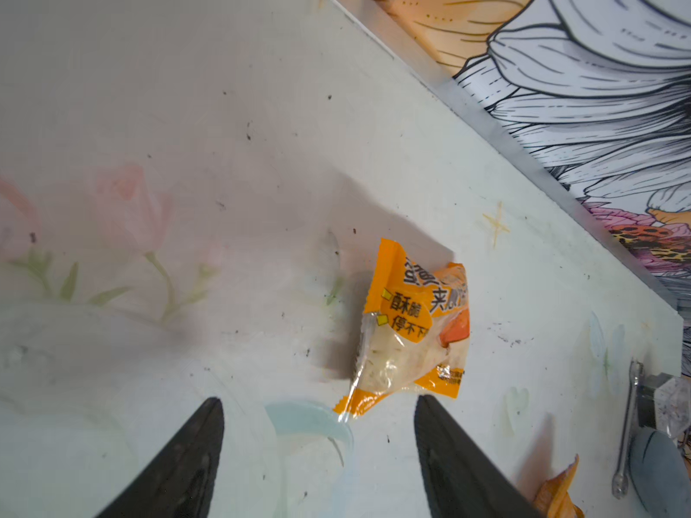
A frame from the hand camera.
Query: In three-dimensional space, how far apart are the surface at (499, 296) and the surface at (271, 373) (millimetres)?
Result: It's about 183 millimetres.
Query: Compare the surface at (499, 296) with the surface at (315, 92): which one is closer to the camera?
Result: The surface at (315, 92) is nearer the lens.
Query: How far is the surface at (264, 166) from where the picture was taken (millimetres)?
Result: I'd say 127 millimetres.
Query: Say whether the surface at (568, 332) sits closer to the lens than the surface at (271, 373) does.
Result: no
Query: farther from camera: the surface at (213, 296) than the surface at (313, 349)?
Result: no
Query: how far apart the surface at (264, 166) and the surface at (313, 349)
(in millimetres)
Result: Around 84 millimetres.
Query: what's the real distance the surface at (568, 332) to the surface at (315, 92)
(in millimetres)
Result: Close to 315 millimetres.
